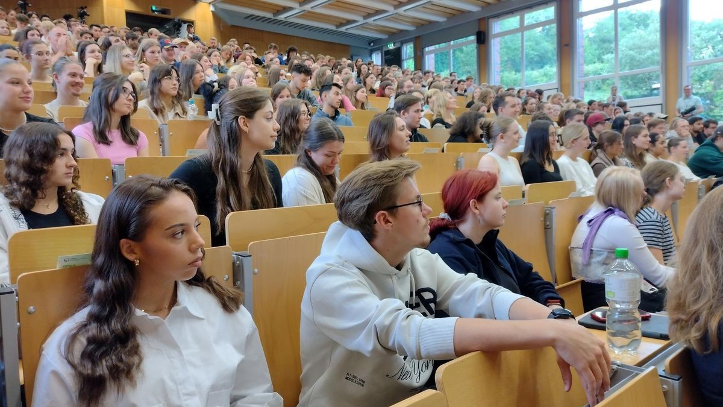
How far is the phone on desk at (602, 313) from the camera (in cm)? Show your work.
Edges: (590, 315), (651, 315)
Physical size ≈ 18.5 cm
Size in pixels = 651 − 590 = 61 px
Focal length ≈ 520 px
Depth = focal length × physical size / size in pixels = 520 × 18.5 / 61 = 157.7 cm
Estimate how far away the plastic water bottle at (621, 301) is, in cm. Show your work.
Edges: (623, 248), (623, 355)
Physical size ≈ 30.6 cm
Size in pixels = 355 − 248 = 107 px
Depth = focal length × physical size / size in pixels = 520 × 30.6 / 107 = 148.7 cm
